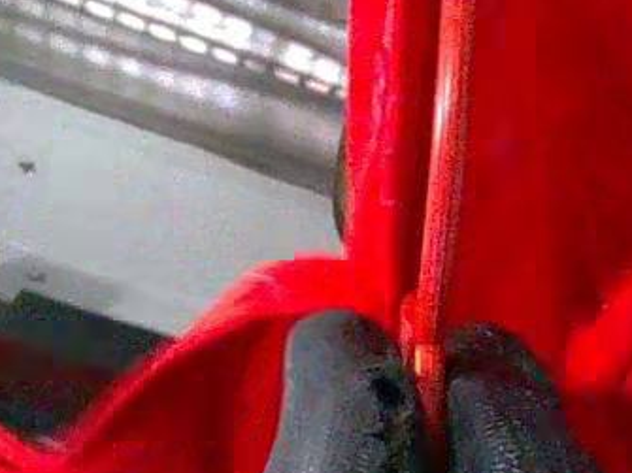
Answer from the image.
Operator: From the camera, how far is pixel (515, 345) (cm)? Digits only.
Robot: 8.2
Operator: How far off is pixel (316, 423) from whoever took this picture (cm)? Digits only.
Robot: 6.7
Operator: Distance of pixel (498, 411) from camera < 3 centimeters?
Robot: No.
